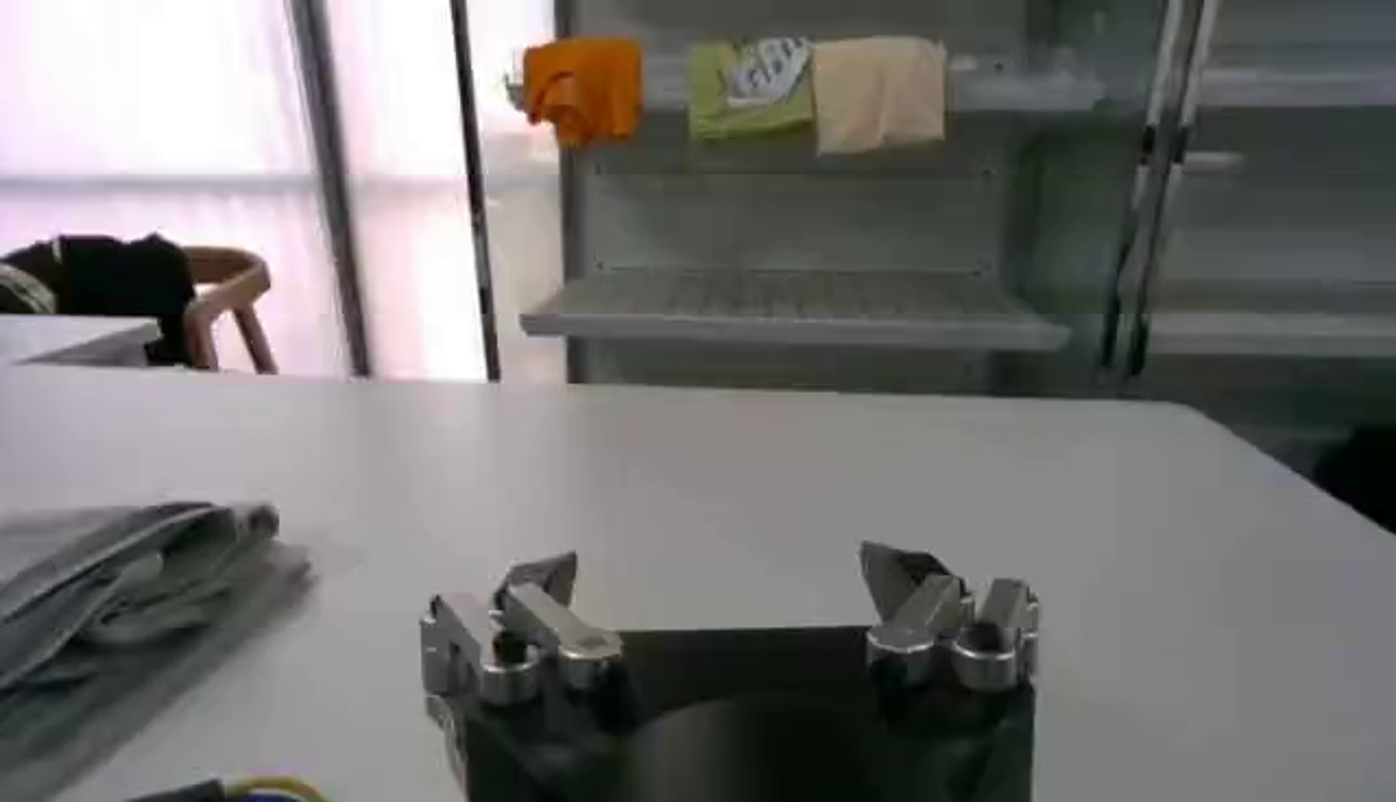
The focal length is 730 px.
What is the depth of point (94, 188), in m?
1.946
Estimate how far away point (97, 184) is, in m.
1.940
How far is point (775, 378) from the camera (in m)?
1.572
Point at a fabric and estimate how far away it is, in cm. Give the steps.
Position in the image: (880, 73)
Endpoints: (814, 98), (945, 89)
Apparent size = √((945 − 814)² + (98 − 89)²) = 131 px
Physical size ≈ 19.1 cm
Distance from the camera = focal length × physical size ÷ apparent size = 730 × 19.1 ÷ 131 = 106.4 cm
